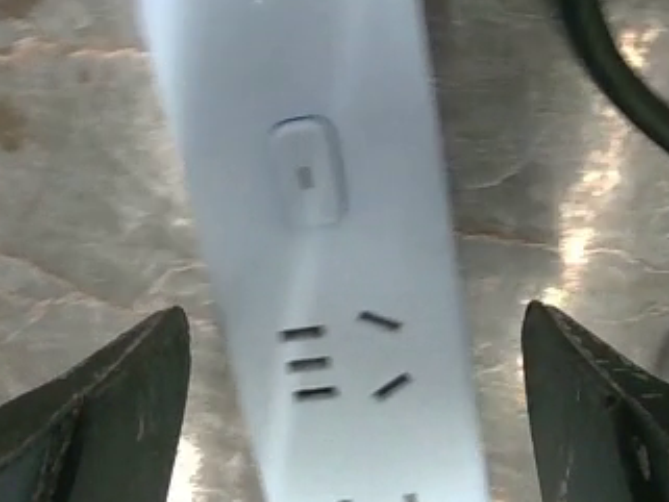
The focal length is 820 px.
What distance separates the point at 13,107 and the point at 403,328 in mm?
89

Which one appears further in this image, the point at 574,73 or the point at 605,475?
the point at 574,73

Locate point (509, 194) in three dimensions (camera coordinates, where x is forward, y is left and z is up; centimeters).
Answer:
(16.2, -3.5, 1.1)

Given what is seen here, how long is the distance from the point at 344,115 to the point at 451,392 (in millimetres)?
55

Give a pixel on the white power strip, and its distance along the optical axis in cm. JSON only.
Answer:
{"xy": [340, 434], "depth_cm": 15.4}

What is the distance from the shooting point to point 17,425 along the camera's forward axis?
3.67 inches

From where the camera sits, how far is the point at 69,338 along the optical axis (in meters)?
0.184

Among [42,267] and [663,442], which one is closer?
[663,442]

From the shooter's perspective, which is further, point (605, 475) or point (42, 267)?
point (42, 267)

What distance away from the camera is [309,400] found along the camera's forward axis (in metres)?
0.151

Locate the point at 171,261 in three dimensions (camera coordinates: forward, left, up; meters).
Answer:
(0.174, 0.034, -0.002)

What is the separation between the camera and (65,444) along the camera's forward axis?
0.092 meters

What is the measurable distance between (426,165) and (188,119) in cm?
3.9

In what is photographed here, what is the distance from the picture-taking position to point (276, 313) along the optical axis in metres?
0.144

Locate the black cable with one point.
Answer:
(663, 121)

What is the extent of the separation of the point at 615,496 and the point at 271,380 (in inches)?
2.83

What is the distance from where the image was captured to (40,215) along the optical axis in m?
0.173

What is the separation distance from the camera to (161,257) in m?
0.174

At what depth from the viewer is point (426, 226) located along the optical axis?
135 millimetres
